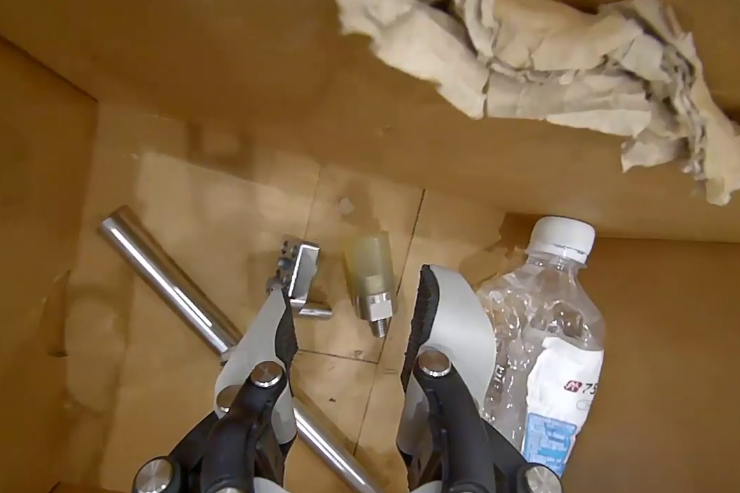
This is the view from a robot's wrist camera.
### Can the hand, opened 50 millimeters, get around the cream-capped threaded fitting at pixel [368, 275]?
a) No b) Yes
b

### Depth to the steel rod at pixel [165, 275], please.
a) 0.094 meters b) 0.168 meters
b

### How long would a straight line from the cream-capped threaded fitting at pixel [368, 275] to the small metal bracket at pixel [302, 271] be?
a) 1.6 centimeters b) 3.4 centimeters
b

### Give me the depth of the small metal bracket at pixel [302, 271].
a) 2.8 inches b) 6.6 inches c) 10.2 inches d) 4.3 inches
b

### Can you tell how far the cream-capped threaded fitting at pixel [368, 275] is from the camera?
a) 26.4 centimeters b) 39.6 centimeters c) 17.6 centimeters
c

